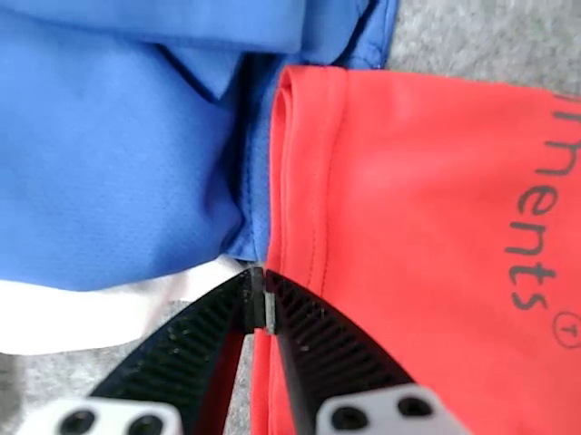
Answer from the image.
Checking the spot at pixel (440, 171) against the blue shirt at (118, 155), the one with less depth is the blue shirt at (118, 155).
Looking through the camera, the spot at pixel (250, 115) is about 11.9 cm away.
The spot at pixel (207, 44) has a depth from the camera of 9.5 cm.
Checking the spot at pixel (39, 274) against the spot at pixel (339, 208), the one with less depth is the spot at pixel (39, 274).
